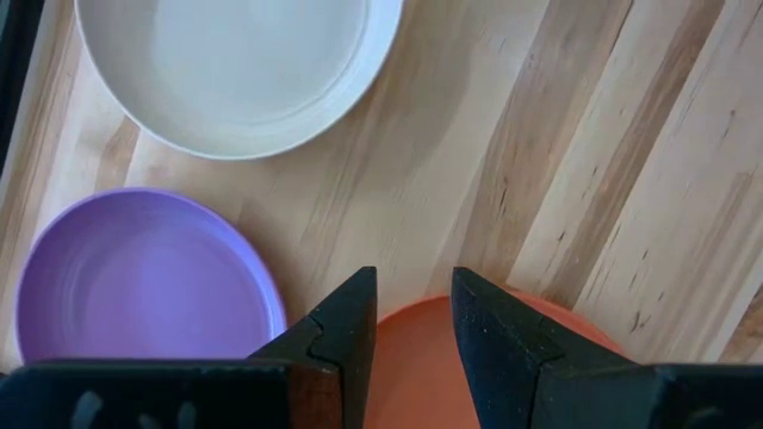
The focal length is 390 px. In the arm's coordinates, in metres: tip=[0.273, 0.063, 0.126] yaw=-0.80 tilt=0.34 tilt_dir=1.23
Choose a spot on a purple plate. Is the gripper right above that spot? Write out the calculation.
Purple plate: pixel (147, 286)
Where the gripper would land: (434, 237)
Error right in the image ~ -0.202 m
Error up in the image ~ -0.038 m
Image right, in the arm's axes = (cos(yaw), sin(yaw)) = (cos(-0.80), sin(-0.80)) = (0.697, -0.717)
Image up, in the arm's axes = (-sin(yaw), cos(yaw)) = (0.717, 0.697)
Move = error right * image right + error up * image up = -0.202 * (0.697, -0.717) + (-0.038) * (0.717, 0.697) = (-0.168, 0.118) m
New position = tip + move = (0.273, 0.063) + (-0.168, 0.118) = (0.105, 0.181) m
Length of the move = sqrt((-0.168)**2 + 0.118**2) = 0.205 m
Lined up (within 0.02 m)? 0.205 >= 0.02, so no
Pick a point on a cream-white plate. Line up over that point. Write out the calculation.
Cream-white plate: pixel (234, 75)
Where the gripper would land: (434, 237)
Error right in the image ~ -0.130 m
Error up in the image ~ 0.105 m
Image right, in the arm's axes = (cos(yaw), sin(yaw)) = (cos(-0.80), sin(-0.80)) = (0.697, -0.717)
Image up, in the arm's axes = (-sin(yaw), cos(yaw)) = (0.717, 0.697)
Move = error right * image right + error up * image up = -0.130 * (0.697, -0.717) + 0.105 * (0.717, 0.697) = (-0.015, 0.166) m
New position = tip + move = (0.273, 0.063) + (-0.015, 0.166) = (0.258, 0.229) m
Length of the move = sqrt((-0.015)**2 + 0.166**2) = 0.167 m
Lined up to begin with (within 0.02 m)? 0.167 >= 0.02, so no
